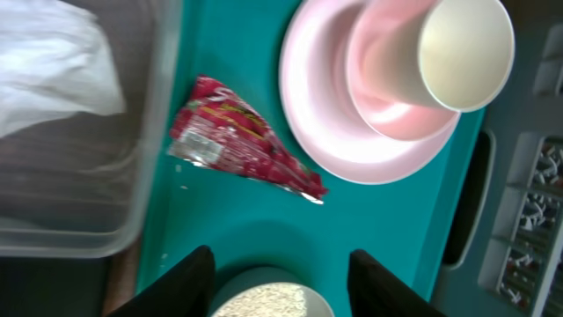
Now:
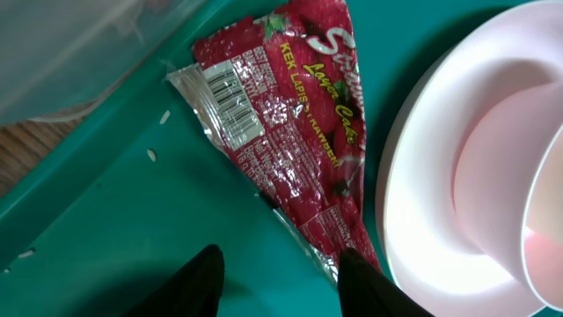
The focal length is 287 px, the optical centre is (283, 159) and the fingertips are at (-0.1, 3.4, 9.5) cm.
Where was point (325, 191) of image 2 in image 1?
[268, 154]
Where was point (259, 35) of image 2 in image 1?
[190, 112]
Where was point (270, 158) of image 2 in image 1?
[235, 156]
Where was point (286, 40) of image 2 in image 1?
[203, 106]
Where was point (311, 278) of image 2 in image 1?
[295, 200]
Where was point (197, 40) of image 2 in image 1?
[168, 131]
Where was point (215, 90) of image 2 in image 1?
[189, 144]
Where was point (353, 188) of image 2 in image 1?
[277, 147]
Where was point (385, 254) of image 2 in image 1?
[312, 159]
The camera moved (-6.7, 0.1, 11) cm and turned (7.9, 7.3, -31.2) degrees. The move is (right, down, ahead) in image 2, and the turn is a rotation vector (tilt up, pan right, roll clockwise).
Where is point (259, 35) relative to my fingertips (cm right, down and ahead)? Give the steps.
Match in image 1: (190, 112)
Lens distortion: small
Corrected for the turn = (190, 112) rotated by (-7.9, -7.3, 31.2) degrees = (181, 97)
Disparity in x = 181 − 259 = -78 px
Pixels from centre = 181 − 283 = -102 px
Depth = (focal length × move right − pixels from centre × move ahead) ÷ disparity = (287 × (-6.7) − (-102) × 11) ÷ (-78) = (-1922.9 − (-1122)) ÷ (-78) = -800.9 ÷ (-78) = 10.3 cm
Right of the camera = (x − centre x) × depth ÷ focal length = (259 − 283) × 10.3 ÷ 287 = -0.9 cm
Down from the camera = (y − centre y) × depth ÷ focal length = (35 − 159) × 10.3 ÷ 287 = -4.5 cm
Offset = (right, down, depth) − fingertips = (-0.9, -4.5, 10.3) − (-0.1, 3.4, 9.5) = (-0.8, -7.9, 0.8) cm
Between the fingers? no
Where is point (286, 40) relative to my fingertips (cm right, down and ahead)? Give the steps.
Match in image 1: (203, 106)
Lens distortion: small
Corrected for the turn = (203, 106) rotated by (-7.9, -7.3, 31.2) degrees = (196, 99)
Disparity in x = 196 − 286 = -90 px
Pixels from centre = 196 − 283 = -87 px
Depth = (focal length × move right − pixels from centre × move ahead) ÷ disparity = (287 × (-6.7) − (-87) × 11) ÷ (-90) = (-1922.9 − (-957)) ÷ (-90) = -965.9 ÷ (-90) = 10.7 cm
Right of the camera = (x − centre x) × depth ÷ focal length = (286 − 283) × 10.7 ÷ 287 = 0.1 cm
Down from the camera = (y − centre y) × depth ÷ focal length = (40 − 159) × 10.7 ÷ 287 = -4.4 cm
Offset = (right, down, depth) − fingertips = (0.1, -4.4, 10.7) − (-0.1, 3.4, 9.5) = (0.2, -7.8, 1.2) cm
Between the fingers? no
